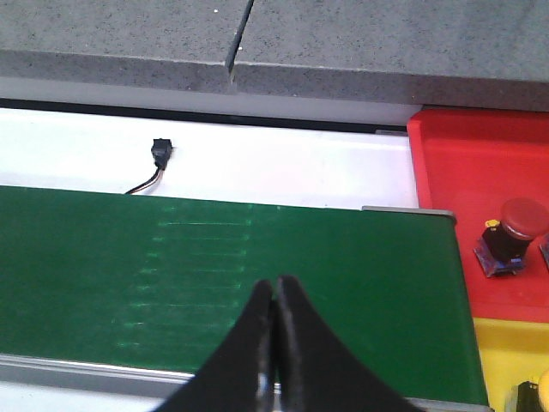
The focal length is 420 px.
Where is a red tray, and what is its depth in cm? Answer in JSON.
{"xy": [479, 159], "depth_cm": 48.8}
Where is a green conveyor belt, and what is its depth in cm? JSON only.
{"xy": [135, 281], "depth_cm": 32.8}
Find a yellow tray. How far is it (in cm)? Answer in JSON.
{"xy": [513, 348], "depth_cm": 35.2}
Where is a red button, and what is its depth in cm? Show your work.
Location: (525, 216)
Endpoints: (525, 198), (525, 237)
Size in the image = 237 - 198 = 39 px
Real size ≈ 3.4 cm
Distance = focal length × real size / size in the image = 420 × 3.4 / 39 = 36.6 cm
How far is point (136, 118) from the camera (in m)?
0.550
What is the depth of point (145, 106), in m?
0.544
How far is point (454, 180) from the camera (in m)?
0.469
